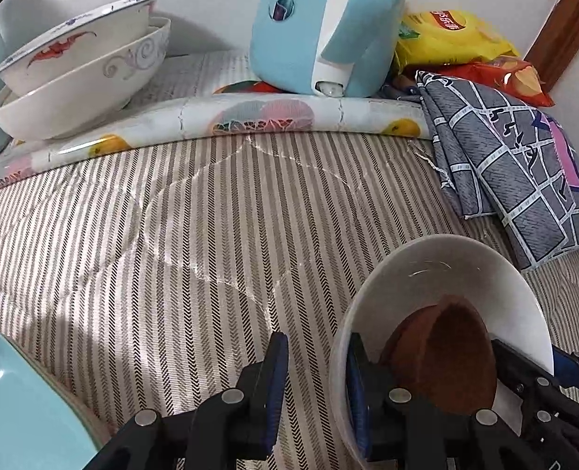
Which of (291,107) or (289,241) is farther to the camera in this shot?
(291,107)

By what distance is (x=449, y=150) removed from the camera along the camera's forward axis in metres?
0.202

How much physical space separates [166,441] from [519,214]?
23.8 centimetres

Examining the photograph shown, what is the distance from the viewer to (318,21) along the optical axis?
182mm

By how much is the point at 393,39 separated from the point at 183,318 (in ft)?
0.963

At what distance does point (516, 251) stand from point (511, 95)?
0.175 meters

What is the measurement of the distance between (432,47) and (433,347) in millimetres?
312

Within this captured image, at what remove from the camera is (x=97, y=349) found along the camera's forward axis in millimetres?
127

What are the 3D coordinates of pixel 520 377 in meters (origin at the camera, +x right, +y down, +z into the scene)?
(0.111, 0.066, 0.093)

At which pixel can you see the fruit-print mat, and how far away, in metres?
[273,116], 0.206 metres

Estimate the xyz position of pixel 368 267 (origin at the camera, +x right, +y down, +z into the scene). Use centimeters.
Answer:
(4.9, 2.0, 17.4)

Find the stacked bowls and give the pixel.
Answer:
[80,69]

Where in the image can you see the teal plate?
[15, 430]

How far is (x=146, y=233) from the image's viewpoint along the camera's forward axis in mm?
169

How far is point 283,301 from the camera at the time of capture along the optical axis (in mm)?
156

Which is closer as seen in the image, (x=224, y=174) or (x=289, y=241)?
(x=289, y=241)

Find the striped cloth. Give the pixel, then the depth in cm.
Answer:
(156, 233), 16.9 cm

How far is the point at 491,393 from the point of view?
3.82 inches

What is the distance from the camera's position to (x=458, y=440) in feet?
0.176

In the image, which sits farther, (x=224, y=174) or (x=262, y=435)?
(x=224, y=174)

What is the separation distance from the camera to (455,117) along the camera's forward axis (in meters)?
0.188
